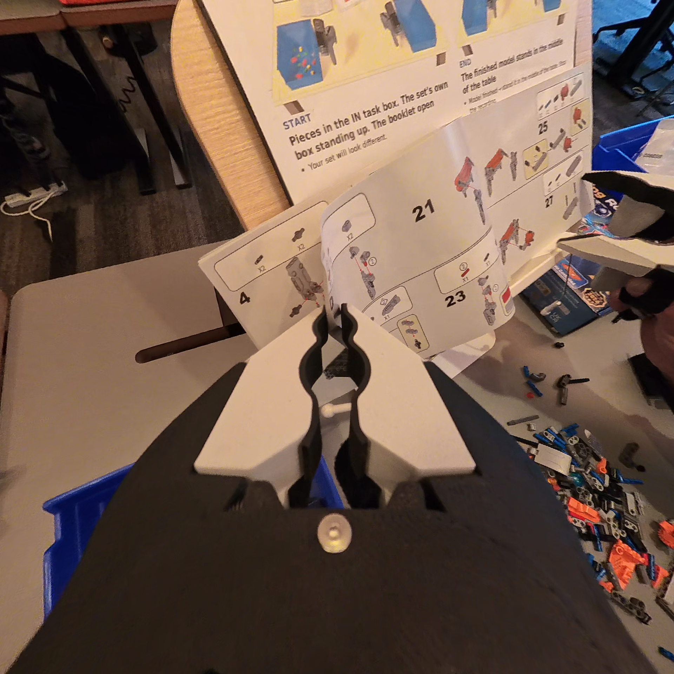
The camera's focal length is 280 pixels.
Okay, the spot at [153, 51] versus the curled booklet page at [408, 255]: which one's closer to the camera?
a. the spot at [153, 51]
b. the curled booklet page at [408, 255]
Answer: b.
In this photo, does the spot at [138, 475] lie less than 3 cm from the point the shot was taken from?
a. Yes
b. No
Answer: b.
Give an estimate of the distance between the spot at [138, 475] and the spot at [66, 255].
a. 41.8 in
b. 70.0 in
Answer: b.
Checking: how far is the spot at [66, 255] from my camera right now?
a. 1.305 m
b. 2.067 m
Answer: a.
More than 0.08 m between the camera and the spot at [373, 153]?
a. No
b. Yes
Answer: b.
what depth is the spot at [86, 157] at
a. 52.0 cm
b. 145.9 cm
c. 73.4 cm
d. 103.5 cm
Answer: b.
